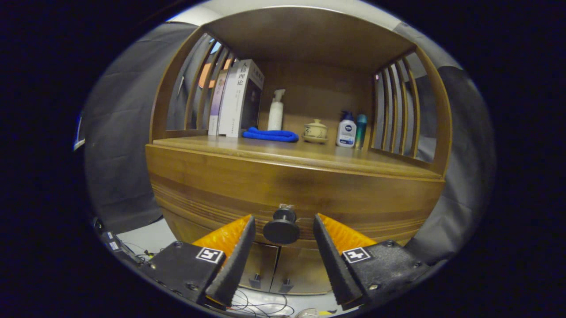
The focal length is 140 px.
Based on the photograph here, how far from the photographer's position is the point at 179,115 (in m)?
0.781

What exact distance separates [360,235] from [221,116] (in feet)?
1.326

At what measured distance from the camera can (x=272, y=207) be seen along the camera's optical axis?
15.1cm

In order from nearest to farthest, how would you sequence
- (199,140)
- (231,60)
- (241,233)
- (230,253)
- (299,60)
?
1. (230,253)
2. (241,233)
3. (199,140)
4. (231,60)
5. (299,60)

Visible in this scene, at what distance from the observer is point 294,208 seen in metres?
0.148

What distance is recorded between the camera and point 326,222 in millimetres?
121

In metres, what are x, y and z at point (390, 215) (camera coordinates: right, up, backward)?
(0.139, -0.084, -0.139)

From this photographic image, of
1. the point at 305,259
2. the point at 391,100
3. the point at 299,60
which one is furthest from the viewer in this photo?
the point at 299,60

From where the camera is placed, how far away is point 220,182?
152mm

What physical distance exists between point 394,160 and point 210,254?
1.059 feet

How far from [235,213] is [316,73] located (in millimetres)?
543

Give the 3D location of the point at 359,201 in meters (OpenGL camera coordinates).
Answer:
(0.082, -0.053, -0.140)

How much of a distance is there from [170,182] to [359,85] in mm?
632

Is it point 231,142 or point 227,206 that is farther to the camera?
point 231,142

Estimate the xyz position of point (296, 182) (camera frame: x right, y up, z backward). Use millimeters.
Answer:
(10, -25, -143)

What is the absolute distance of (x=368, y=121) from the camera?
0.435 metres

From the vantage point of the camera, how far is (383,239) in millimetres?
146

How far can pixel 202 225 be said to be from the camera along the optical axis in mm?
169

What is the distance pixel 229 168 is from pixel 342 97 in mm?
468

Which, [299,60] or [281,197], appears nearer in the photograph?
[281,197]

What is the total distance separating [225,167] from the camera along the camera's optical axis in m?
0.148

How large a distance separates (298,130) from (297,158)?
35.0 cm

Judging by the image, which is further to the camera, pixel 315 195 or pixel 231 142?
pixel 231 142
